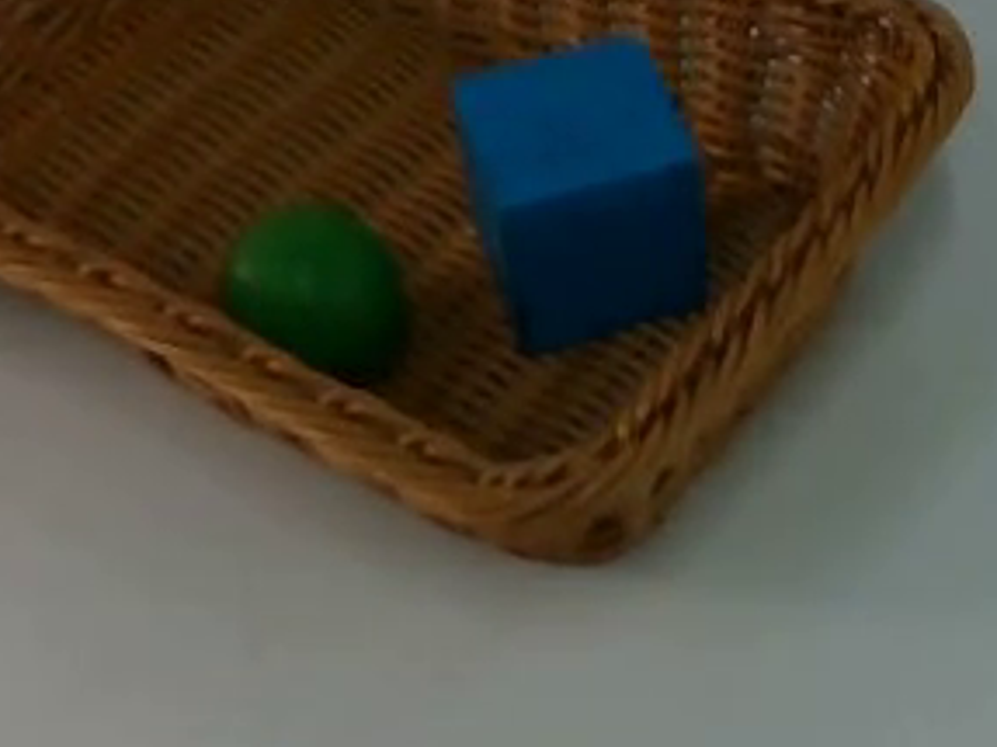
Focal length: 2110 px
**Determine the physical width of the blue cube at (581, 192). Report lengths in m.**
0.056 m.

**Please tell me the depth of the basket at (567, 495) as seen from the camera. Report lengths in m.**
0.441 m.

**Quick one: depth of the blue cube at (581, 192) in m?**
0.496 m.

